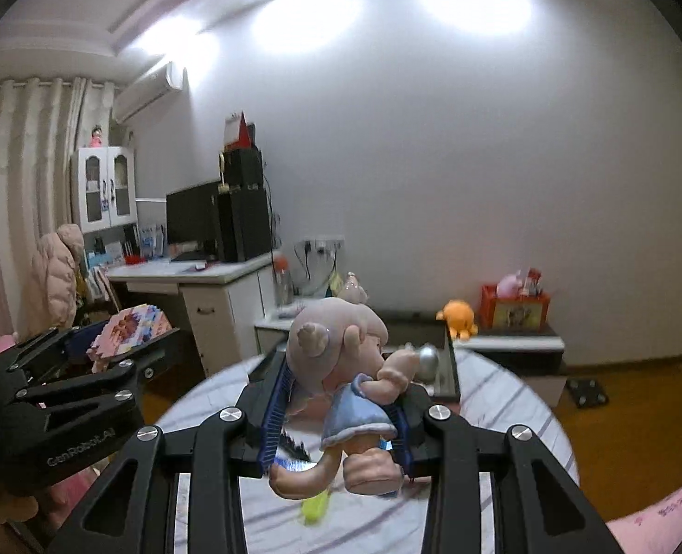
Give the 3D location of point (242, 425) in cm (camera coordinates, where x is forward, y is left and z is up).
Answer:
(6.9, 2.7, -4.2)

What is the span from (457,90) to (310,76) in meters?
0.806

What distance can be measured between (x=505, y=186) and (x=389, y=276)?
0.782m

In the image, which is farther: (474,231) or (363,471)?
(474,231)

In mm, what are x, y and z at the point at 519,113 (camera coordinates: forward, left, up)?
(1073, -919, 847)

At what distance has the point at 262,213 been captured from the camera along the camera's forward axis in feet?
4.841

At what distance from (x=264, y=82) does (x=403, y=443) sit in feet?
6.171

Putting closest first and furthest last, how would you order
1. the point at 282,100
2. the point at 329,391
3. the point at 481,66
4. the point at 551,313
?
the point at 329,391, the point at 481,66, the point at 551,313, the point at 282,100

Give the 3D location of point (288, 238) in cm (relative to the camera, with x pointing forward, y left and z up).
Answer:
(162.2, 30.3, 22.0)

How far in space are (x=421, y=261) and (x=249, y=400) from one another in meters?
1.428

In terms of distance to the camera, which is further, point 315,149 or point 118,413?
point 315,149

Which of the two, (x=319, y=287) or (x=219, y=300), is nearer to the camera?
(x=219, y=300)

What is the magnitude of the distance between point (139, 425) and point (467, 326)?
1249mm

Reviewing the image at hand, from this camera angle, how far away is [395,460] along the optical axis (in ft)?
0.227

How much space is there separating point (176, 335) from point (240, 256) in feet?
4.209

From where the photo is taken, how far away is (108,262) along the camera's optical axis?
1.744 m

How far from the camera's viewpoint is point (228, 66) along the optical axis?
4.709 feet

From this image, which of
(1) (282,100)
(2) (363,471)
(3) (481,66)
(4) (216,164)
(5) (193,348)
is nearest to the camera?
(2) (363,471)

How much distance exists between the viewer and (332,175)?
145.2cm

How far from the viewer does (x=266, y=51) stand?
134.3 cm

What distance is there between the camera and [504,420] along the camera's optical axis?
0.977ft

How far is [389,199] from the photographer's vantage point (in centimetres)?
140.0

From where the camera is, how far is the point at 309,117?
1.398m
